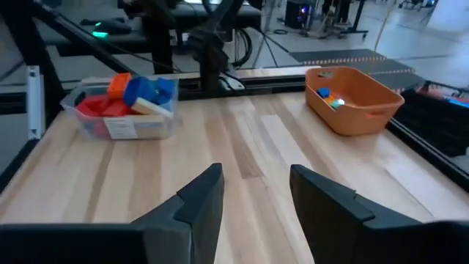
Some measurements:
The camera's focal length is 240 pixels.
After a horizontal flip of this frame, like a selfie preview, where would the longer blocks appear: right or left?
right
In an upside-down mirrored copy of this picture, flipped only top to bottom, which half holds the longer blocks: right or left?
left
